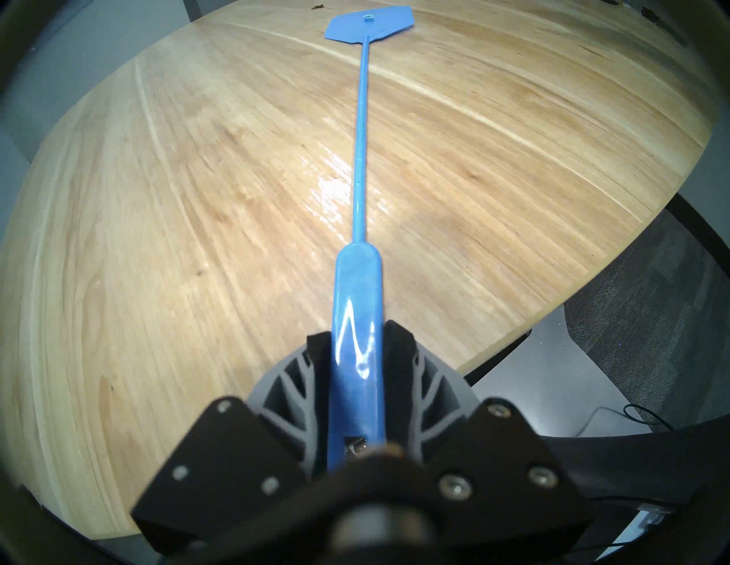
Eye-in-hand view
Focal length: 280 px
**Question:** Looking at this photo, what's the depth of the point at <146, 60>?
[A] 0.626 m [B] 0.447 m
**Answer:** B

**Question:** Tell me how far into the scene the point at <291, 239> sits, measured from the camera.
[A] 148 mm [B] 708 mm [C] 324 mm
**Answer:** A

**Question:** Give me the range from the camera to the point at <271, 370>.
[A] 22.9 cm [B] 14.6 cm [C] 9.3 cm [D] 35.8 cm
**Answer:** C

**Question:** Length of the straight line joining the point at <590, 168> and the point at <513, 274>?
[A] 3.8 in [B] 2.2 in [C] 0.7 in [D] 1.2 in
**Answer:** A

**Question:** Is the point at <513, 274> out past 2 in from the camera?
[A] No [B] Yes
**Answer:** B

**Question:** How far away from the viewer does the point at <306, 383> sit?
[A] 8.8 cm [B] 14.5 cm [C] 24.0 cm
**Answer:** A

